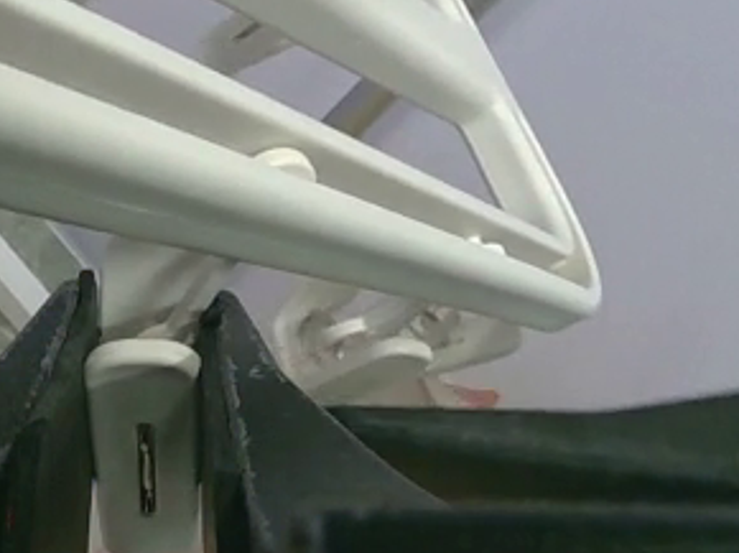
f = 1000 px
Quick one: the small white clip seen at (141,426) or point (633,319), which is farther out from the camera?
point (633,319)
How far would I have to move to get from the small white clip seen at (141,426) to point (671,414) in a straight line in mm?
about 78 millimeters
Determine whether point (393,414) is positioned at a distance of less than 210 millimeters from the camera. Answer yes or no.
yes
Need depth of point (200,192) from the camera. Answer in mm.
about 101 millimeters
